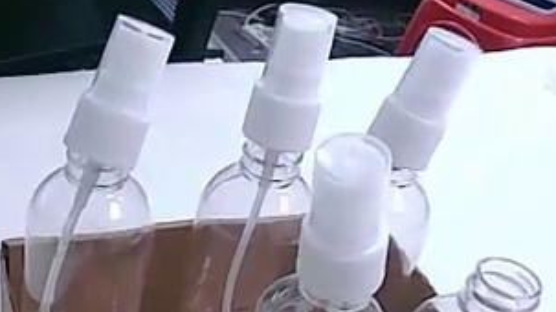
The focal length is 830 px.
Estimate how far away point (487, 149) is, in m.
0.535
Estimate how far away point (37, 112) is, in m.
0.510
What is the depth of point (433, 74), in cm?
27.1
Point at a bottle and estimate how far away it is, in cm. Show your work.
Location: (85, 283)
Opposite edges: (28, 210), (150, 223)
Span in the image = sqrt((150 - 28)**2 + (223 - 210)**2) = 123 px
True span ~ 4.1 cm
Depth = focal length * true span / span in the image = 830 * 4.1 / 123 = 27.7 cm
